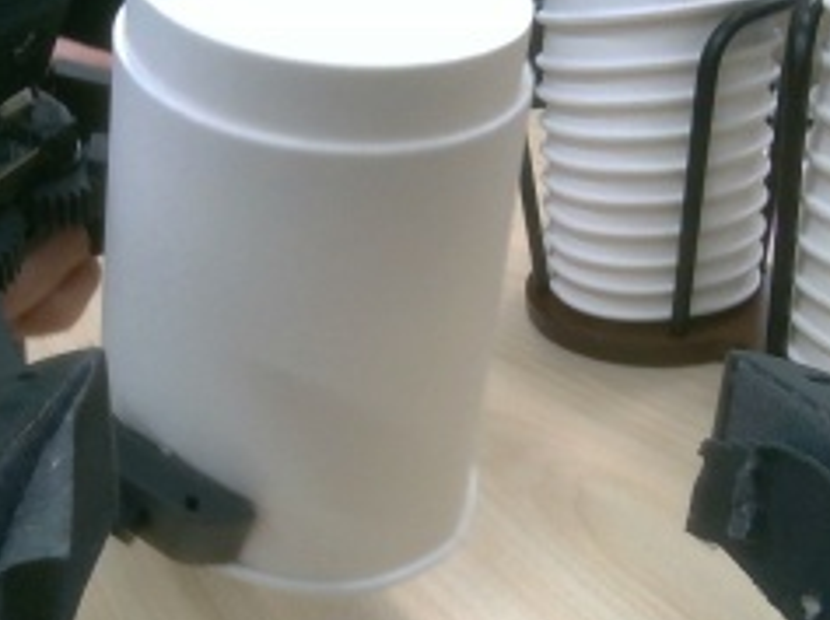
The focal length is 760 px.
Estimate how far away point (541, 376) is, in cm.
30.6
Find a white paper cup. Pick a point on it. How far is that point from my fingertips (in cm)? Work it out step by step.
Where the fingertips would meet: at (398, 381), depth ~ 11.2 cm
White paper cup: at (309, 183), depth ~ 10.6 cm
Ahead = object depth - fingertip depth = 10.6 - 11.2 = -0.6 cm
Right of the fingertips ~ -1.3 cm
Down from the fingertips ~ -2.8 cm
Total distance = sqrt(ahead**2 + right**2 + down**2) = sqrt((-0.6)**2 + (-1.3)**2 + (-2.8)**2) = 3.1 cm
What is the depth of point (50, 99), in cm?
17.8
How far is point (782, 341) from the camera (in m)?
0.262
